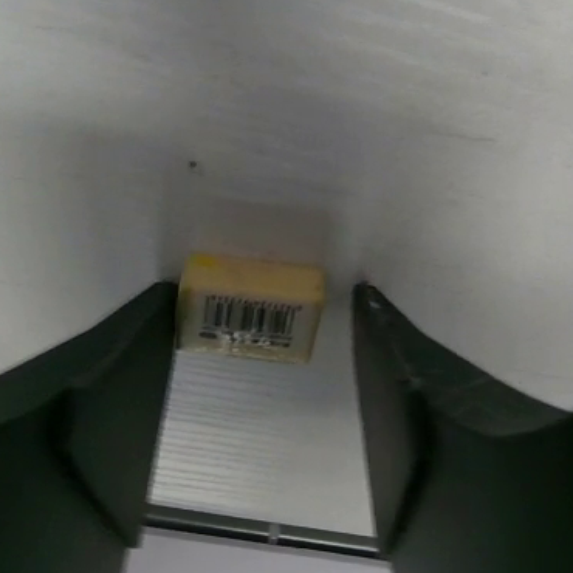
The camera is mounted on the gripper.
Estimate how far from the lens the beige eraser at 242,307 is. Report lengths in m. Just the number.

0.136

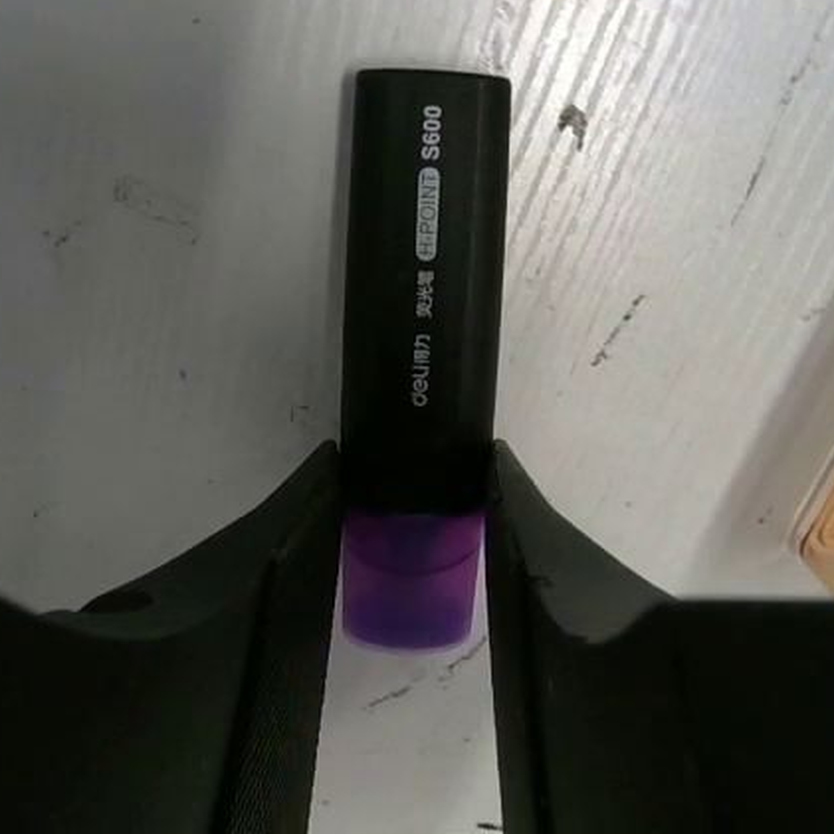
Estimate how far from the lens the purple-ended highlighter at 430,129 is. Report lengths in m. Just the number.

0.121

